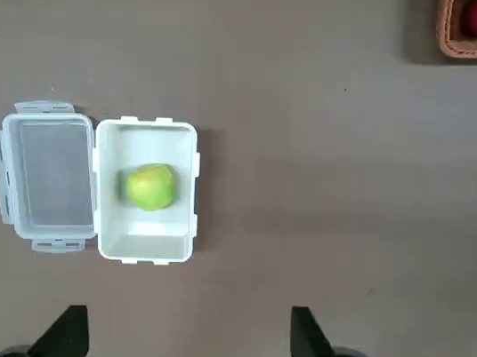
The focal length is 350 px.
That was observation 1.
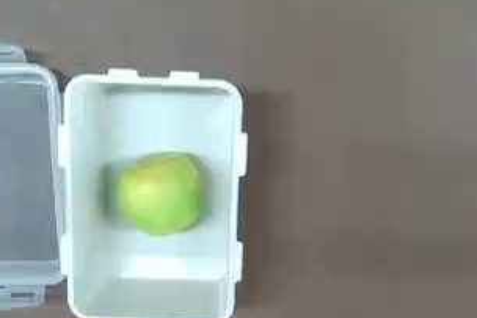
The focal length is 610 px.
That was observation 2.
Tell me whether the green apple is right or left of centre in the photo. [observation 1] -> Left.
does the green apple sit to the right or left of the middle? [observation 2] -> Left.
